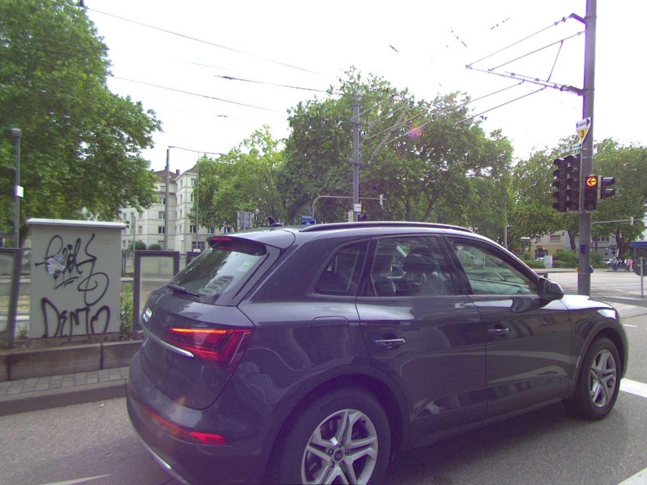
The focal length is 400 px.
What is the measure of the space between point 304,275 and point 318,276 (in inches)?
3.5

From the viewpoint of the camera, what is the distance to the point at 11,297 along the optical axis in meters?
3.86

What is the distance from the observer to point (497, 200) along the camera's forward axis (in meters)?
43.8

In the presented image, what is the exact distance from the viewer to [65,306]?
4016 millimetres

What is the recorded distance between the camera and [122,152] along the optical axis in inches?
1397

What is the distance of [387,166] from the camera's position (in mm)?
35388

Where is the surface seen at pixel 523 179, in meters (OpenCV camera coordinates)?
(37.53, -11.34, 75.17)

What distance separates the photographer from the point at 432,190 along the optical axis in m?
38.3

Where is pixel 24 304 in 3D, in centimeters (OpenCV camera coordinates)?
(-292, 58, 384)

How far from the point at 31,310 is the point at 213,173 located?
69774 mm

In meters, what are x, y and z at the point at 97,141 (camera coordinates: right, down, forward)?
(-17.86, -7.67, 31.38)

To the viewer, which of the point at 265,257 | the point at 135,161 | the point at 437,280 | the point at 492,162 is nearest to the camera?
the point at 265,257

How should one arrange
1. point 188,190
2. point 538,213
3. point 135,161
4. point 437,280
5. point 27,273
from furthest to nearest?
point 188,190
point 538,213
point 135,161
point 27,273
point 437,280

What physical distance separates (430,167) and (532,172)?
151 ft

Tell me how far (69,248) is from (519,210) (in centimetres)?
8175

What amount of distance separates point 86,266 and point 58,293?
357 mm

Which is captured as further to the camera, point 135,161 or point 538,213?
point 538,213

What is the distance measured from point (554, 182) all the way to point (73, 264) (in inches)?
419

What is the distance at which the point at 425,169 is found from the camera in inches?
1477

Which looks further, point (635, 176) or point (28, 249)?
point (635, 176)

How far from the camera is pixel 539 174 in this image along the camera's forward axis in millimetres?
71869

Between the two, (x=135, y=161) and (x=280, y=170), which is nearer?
(x=135, y=161)

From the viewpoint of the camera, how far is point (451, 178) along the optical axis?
3651 centimetres
